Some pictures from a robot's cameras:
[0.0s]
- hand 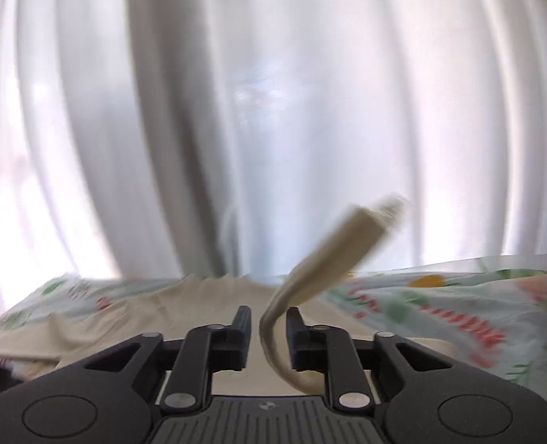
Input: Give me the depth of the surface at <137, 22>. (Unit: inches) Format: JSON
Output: {"answer_in": 16.2}
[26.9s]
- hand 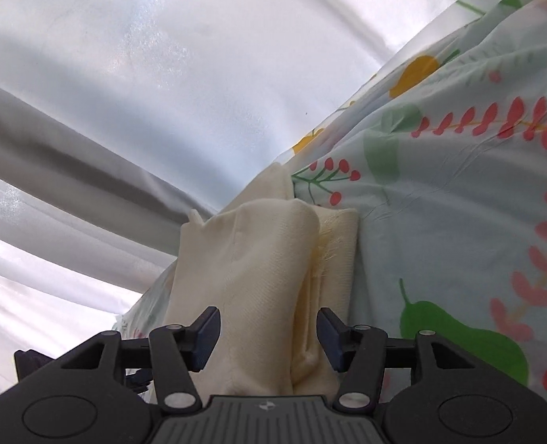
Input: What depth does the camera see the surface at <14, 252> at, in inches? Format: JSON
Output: {"answer_in": 19.1}
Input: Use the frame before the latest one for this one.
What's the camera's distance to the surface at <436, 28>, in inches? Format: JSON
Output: {"answer_in": 13.0}
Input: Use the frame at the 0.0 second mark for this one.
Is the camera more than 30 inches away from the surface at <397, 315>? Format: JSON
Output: {"answer": false}
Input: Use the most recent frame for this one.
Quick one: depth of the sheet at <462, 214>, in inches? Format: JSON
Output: {"answer_in": 5.5}
